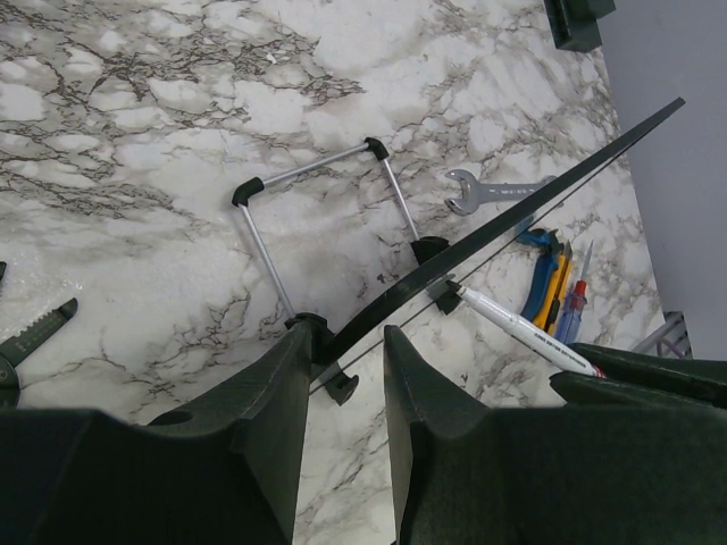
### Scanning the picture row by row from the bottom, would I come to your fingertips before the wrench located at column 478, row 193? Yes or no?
Yes.

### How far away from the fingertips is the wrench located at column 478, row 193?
It's 36.6 cm.

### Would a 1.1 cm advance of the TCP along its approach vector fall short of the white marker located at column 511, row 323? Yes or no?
Yes

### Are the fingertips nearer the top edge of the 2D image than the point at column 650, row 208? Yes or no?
No.

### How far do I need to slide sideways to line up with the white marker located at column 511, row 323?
6.9 cm right, approximately.

